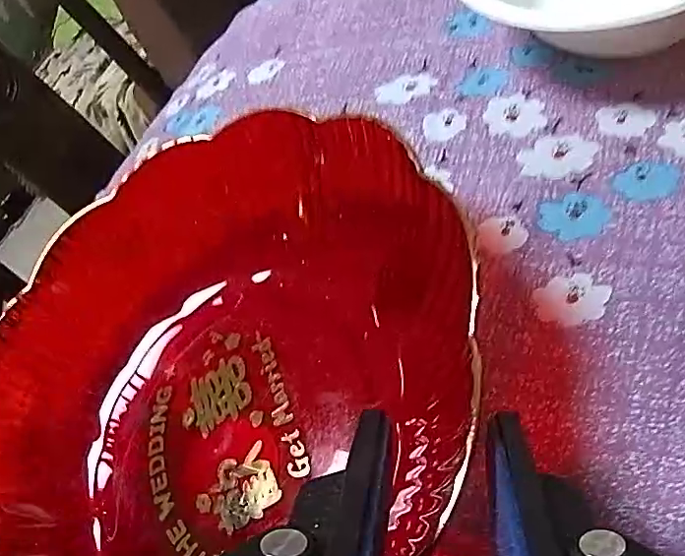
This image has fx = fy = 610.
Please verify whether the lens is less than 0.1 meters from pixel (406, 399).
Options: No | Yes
No
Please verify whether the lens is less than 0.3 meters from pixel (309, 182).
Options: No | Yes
Yes
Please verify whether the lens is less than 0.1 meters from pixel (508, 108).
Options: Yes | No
No
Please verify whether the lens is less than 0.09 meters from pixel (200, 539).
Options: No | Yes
No
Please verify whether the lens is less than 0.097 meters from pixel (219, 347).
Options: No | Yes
No
